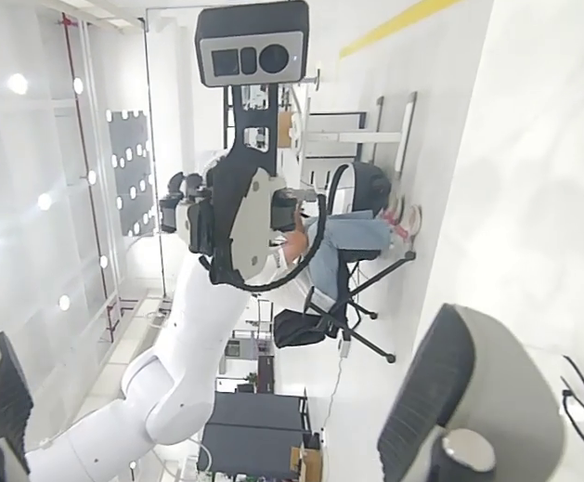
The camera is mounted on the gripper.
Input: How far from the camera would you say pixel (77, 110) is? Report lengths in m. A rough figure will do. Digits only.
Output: 6.06
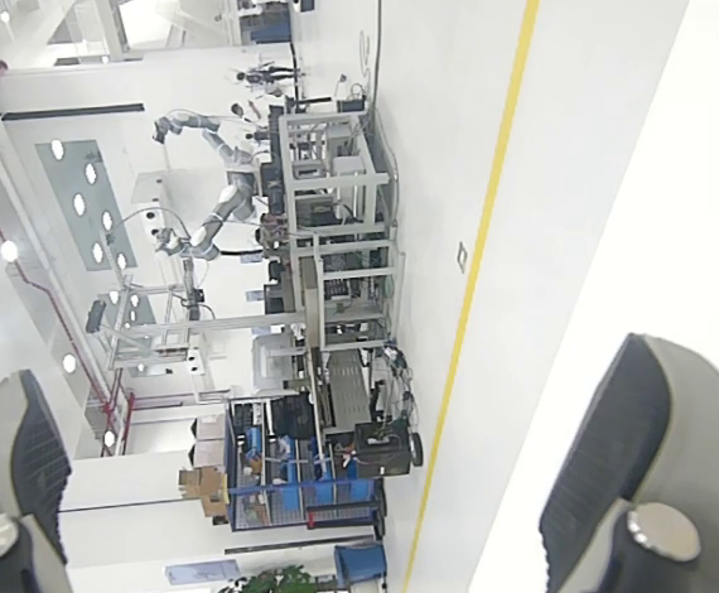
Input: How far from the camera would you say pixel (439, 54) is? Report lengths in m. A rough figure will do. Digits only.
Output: 3.03
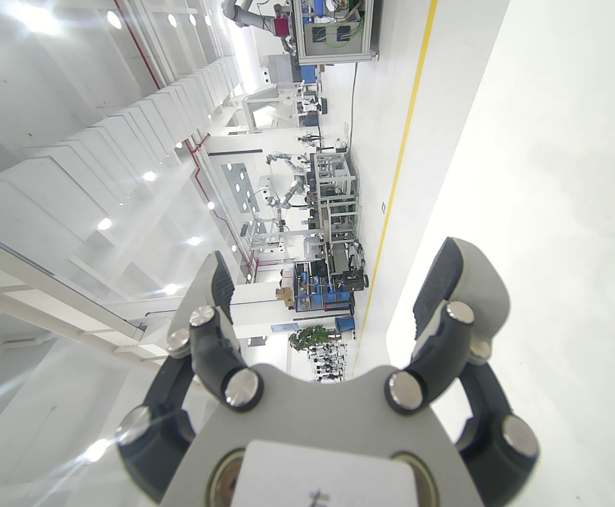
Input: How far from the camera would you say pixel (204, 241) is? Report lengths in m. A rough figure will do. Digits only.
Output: 5.95
